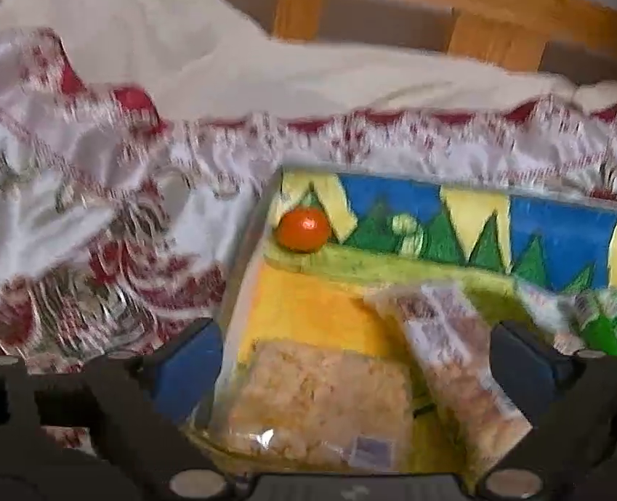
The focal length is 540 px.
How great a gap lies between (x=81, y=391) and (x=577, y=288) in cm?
34.1

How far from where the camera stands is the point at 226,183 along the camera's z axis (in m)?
0.389

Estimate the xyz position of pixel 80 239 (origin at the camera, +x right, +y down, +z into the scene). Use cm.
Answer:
(-13.2, -0.4, 29.1)

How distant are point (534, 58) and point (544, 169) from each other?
186 mm

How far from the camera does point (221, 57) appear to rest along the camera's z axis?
449 mm

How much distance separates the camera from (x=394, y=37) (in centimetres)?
52.2

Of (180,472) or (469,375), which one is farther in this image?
(469,375)

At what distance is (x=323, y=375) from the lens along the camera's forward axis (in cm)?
23.6

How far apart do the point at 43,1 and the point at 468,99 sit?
15.72 inches

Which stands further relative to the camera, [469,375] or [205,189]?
[205,189]

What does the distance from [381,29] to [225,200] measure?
272mm

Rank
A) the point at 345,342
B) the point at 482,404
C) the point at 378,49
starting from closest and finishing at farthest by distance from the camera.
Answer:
the point at 482,404 → the point at 345,342 → the point at 378,49

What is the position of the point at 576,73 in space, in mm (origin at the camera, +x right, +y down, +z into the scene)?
(319, -208, 561)

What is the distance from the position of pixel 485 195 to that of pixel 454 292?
5.11 inches

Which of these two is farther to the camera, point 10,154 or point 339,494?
point 10,154

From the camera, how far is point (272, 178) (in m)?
0.368

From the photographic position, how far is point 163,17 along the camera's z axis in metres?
0.438

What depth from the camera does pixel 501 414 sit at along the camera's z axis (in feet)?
0.667

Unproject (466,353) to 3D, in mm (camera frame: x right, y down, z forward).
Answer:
(72, 49, 240)

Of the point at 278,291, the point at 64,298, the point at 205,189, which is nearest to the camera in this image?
the point at 64,298

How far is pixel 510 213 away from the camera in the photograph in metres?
0.380

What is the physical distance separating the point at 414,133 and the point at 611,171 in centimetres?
18.7

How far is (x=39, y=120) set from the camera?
1.126 ft
